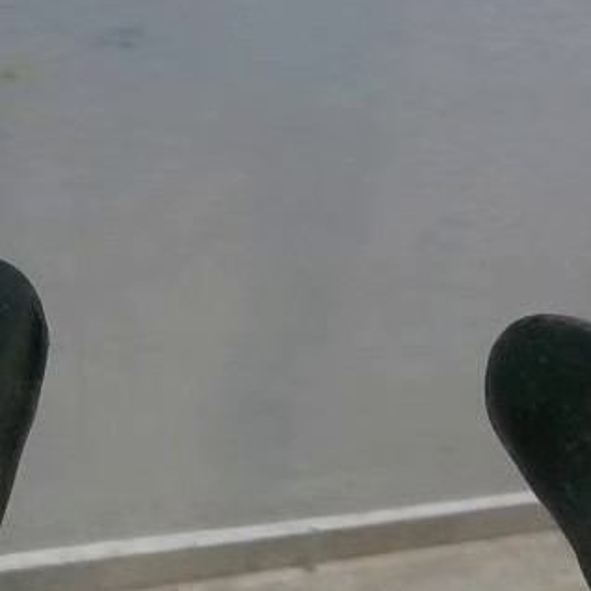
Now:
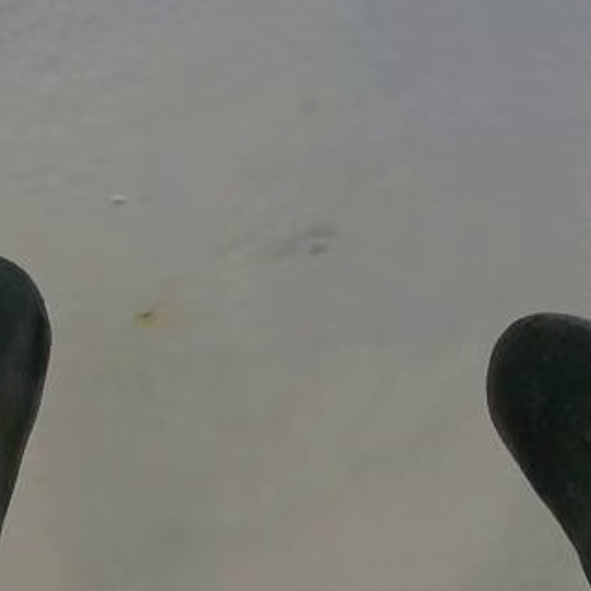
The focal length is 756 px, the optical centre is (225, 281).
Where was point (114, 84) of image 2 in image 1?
out of view
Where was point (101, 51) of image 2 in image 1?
out of view
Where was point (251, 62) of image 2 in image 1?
out of view
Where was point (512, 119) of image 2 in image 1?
out of view
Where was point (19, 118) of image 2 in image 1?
out of view
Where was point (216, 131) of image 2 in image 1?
out of view
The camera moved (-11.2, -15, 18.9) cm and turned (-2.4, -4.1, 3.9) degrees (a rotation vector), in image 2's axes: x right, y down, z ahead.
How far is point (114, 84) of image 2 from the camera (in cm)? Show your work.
Same point in image 1: out of view, so can't triangulate
Depth by eye ≈ 26.7 cm
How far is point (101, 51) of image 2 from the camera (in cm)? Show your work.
Same point in image 1: out of view, so can't triangulate
Depth by eye ≈ 25.9 cm
